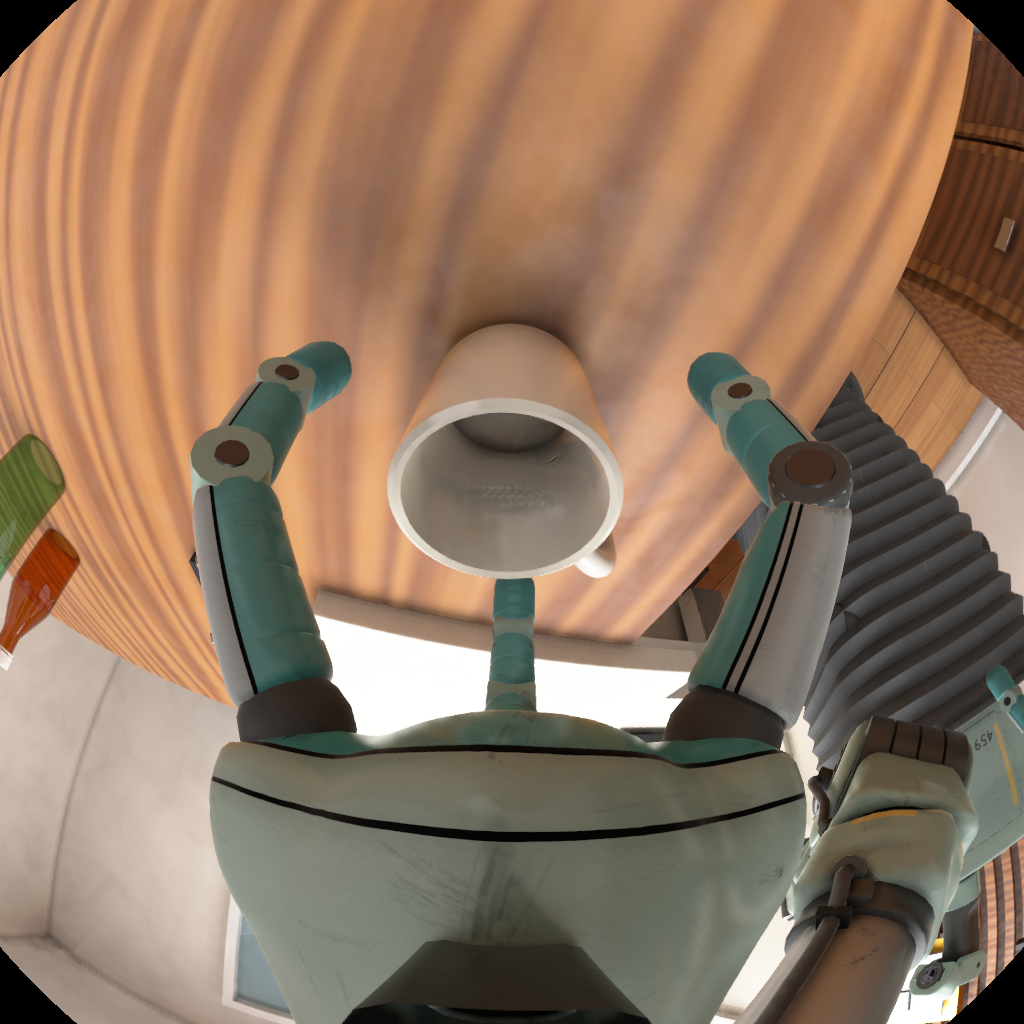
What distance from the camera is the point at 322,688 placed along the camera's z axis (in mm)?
50

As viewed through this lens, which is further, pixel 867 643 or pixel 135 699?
pixel 135 699

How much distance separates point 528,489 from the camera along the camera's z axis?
0.554 ft

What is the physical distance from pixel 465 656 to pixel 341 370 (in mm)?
239

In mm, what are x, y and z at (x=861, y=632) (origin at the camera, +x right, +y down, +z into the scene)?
(393, 135, 321)

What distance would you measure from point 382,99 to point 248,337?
0.121 metres

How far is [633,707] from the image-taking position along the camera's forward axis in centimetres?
37.3

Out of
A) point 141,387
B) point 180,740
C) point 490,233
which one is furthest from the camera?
point 180,740

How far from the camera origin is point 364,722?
17.49 inches

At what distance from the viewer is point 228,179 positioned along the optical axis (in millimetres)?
98

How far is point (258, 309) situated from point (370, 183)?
7.6 centimetres

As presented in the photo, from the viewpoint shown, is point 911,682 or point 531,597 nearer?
point 531,597

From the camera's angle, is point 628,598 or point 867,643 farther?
point 867,643

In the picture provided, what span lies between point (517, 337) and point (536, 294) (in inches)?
1.06

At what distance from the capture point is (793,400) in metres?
0.165

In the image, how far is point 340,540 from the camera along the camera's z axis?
24.3cm

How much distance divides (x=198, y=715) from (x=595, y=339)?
3452 millimetres

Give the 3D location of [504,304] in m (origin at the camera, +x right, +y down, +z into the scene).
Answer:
(-0.003, -0.082, 0.146)

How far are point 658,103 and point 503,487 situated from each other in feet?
0.560

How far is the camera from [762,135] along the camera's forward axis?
0.085 m

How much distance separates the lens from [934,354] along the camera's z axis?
0.732m

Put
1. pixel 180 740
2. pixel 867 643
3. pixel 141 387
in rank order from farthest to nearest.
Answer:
pixel 180 740 → pixel 867 643 → pixel 141 387

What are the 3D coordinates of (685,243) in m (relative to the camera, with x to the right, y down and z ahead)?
(0.067, -0.104, 0.123)
